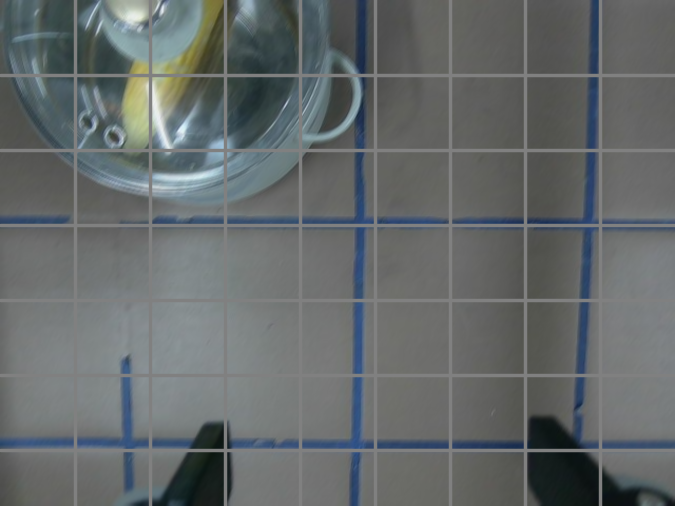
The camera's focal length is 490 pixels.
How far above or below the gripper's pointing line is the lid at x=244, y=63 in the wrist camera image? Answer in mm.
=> 201 up
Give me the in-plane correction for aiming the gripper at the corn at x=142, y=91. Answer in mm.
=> 178 left, then 165 up
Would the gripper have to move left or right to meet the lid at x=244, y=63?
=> left
